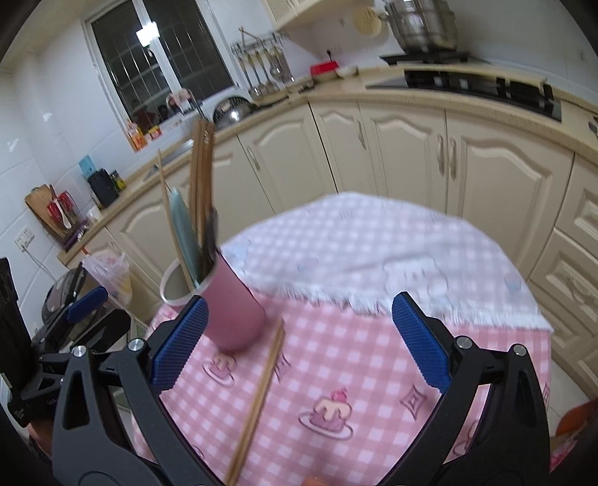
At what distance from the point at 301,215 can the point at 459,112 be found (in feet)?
1.733

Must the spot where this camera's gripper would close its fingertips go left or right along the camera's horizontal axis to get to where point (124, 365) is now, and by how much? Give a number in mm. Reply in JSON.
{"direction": "left", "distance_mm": 62}

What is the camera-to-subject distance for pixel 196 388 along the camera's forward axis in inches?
8.65

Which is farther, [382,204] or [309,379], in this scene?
[382,204]

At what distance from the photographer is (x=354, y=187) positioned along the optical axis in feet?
4.214

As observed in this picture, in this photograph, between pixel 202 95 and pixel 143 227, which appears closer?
pixel 143 227

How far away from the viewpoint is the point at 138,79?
3.529 ft

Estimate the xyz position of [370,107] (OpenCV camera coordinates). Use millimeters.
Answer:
(269, -478, 781)

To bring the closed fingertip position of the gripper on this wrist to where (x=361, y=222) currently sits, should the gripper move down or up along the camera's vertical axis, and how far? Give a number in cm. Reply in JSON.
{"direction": "up", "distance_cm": 4.8}

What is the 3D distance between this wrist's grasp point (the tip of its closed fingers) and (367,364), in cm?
13.2

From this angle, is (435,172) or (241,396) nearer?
(241,396)

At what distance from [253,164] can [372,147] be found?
2.001 ft

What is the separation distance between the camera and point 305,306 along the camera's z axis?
272mm

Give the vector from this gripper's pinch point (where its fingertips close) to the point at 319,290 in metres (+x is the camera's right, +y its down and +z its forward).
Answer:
(0.021, 0.038, 0.150)

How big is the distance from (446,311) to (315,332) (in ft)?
0.480

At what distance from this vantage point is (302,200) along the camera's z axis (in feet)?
4.640

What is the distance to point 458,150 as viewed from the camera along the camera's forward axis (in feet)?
1.781

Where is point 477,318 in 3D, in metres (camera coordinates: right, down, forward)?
(0.182, 0.091, 0.174)

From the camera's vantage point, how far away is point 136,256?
3.430 ft

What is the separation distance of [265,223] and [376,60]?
54.98 inches

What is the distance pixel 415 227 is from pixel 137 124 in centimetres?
181.3

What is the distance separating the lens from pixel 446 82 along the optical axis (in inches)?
20.35

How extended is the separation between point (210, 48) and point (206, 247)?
1.789 m

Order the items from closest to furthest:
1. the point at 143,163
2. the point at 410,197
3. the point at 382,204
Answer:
1. the point at 382,204
2. the point at 410,197
3. the point at 143,163

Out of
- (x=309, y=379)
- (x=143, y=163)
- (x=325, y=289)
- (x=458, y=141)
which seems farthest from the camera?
(x=143, y=163)

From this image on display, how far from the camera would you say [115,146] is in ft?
3.754

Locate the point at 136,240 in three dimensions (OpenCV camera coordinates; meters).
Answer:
(-0.888, 0.057, 1.017)
